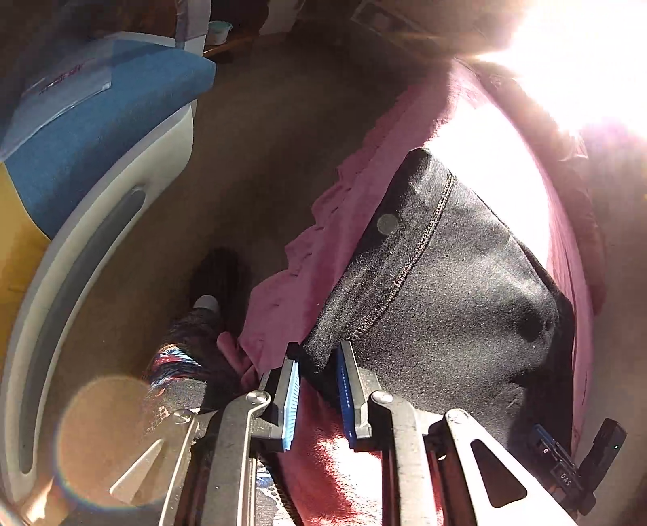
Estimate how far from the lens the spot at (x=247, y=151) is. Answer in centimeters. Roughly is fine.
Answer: Depth: 67 centimeters.
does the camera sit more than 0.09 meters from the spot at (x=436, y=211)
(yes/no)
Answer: yes
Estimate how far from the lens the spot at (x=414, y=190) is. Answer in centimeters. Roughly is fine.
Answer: 19 centimeters from the camera.
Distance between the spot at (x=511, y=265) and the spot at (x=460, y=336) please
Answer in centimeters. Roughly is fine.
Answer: Roughly 12 centimeters.
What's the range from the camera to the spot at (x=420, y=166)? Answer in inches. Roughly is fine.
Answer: Close to 8 inches.
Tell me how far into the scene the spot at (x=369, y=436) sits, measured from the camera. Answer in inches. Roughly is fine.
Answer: Estimated at 3 inches.
